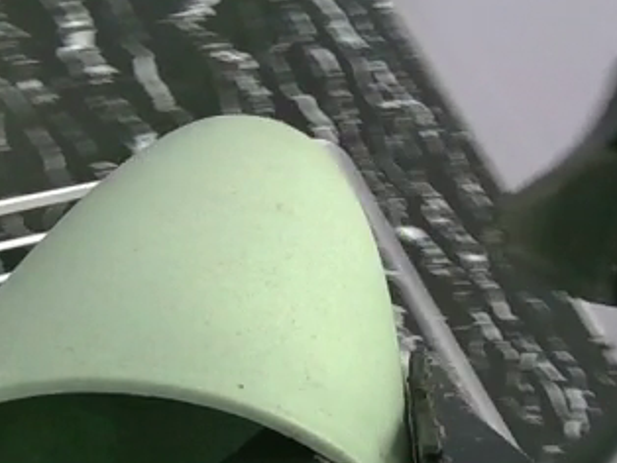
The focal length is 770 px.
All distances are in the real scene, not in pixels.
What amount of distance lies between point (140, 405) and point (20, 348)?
0.200 ft

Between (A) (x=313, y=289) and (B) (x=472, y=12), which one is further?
(B) (x=472, y=12)

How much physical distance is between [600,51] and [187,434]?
0.746 metres

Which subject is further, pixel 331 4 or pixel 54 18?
pixel 331 4

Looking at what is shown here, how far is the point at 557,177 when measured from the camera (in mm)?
252

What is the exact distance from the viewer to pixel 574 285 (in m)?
0.262

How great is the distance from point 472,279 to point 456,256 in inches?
1.02

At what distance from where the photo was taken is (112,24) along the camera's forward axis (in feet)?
1.952

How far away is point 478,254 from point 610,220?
449 millimetres

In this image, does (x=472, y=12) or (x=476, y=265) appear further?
(x=472, y=12)

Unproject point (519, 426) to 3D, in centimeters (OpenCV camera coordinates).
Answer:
(17.8, 16.5, 62.5)

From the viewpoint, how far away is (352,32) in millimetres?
776

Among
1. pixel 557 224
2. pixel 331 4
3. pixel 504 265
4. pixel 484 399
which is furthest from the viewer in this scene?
pixel 331 4

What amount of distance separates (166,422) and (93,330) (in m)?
0.063

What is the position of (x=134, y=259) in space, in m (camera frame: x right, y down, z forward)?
(-0.023, 0.004, 0.105)

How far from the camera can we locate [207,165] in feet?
0.443

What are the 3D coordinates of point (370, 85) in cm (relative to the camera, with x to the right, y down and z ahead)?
(6.1, -14.2, 74.9)

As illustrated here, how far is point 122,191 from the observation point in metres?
0.127

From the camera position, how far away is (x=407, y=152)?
730 millimetres

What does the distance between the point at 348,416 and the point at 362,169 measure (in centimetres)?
59.1

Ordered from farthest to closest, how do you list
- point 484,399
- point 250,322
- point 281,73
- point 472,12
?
point 472,12 → point 281,73 → point 484,399 → point 250,322

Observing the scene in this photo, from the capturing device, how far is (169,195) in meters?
0.124

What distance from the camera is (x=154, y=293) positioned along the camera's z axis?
0.098 m
